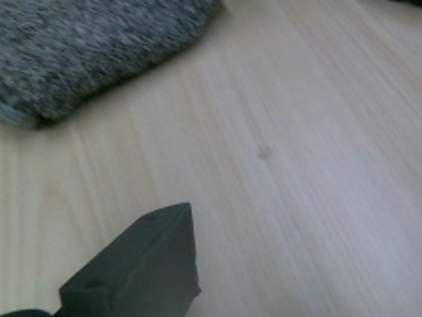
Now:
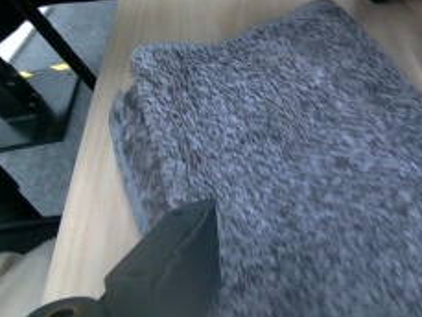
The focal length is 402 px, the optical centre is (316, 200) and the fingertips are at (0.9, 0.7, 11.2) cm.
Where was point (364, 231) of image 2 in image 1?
out of view
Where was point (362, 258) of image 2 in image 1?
[102, 5]
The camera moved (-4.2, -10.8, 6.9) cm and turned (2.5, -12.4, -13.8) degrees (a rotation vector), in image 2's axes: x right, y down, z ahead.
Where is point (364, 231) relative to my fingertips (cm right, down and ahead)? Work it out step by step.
In image 1: out of view, so can't triangulate
Estimated depth ≈ 12.1 cm
Right of the camera = (x − centre x) × depth ÷ focal length = (364 − 316) × 12.1 ÷ 402 = 1.4 cm
Down from the camera = (y − centre y) × depth ÷ focal length = (231 − 200) × 12.1 ÷ 402 = 0.9 cm
Offset = (right, down, depth) − fingertips = (1.4, 0.9, 12.1) − (0.9, 0.7, 11.2) = (0.5, 0.2, 0.9) cm
Would closing now pinch that exact spot? maybe
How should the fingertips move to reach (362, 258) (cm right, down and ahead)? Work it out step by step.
In image 1: (102, 5)
Lens distortion: small
With the camera's turn undone = (102, 5) rotated by (-2.5, 12.4, 13.8) degrees = (250, 8)
Shift in y = 8 − 258 = -250 px
Pixels from centre = 8 − 200 = -192 px
Depth = (focal length × move down − pixels from centre × move ahead) ÷ shift = (402 × (-10.8) − (-192) × 6.9) ÷ (-250) = (-4341.6 − (-1324.8)) ÷ (-250) = -3016.8 ÷ (-250) = 12.1 cm
Right of the camera = (x − centre x) × depth ÷ focal length = (362 − 316) × 12.1 ÷ 402 = 1.4 cm
Down from the camera = (y − centre y) × depth ÷ focal length = (258 − 200) × 12.1 ÷ 402 = 1.7 cm
Offset = (right, down, depth) − fingertips = (1.4, 1.7, 12.1) − (0.9, 0.7, 11.2) = (0.5, 1.0, 0.9) cm
Would closing now pinch that exact spot? maybe
